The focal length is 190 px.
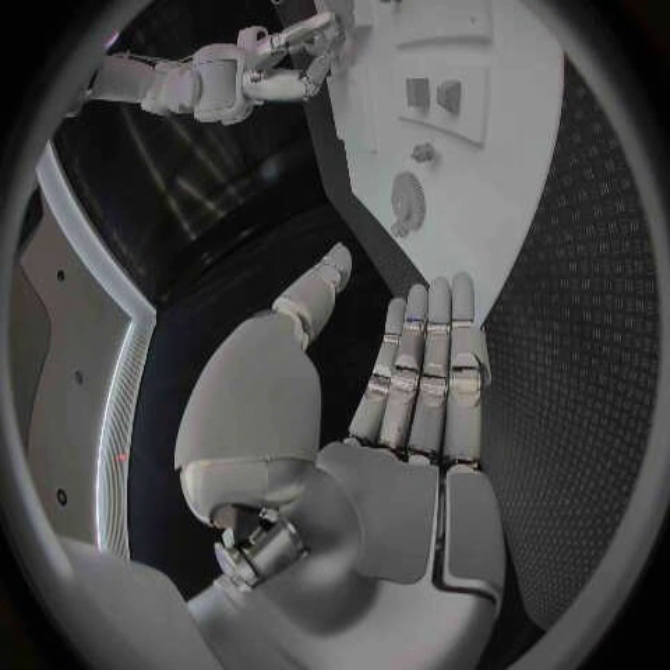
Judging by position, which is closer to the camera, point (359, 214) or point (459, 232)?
point (459, 232)

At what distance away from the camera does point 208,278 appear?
133.9cm

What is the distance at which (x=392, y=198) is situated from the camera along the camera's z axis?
211 mm

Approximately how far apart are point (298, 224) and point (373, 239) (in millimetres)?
1355

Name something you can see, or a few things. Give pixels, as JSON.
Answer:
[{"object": "board", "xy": [518, 169]}]

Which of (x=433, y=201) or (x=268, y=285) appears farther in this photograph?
(x=268, y=285)

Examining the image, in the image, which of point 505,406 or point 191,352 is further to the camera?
point 191,352

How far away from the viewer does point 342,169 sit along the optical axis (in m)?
0.39

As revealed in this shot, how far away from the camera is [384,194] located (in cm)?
25.8

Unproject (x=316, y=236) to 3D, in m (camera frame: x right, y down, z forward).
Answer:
(-0.174, -0.631, 1.439)

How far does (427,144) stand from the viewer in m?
0.12

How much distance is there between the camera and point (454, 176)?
0.12 meters

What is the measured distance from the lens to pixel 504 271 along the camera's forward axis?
4.42 inches

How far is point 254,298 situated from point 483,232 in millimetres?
1281

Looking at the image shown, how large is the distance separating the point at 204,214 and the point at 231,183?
0.30 m

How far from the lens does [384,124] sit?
0.17 meters

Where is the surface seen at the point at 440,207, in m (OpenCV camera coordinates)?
(0.100, -0.101, 0.157)
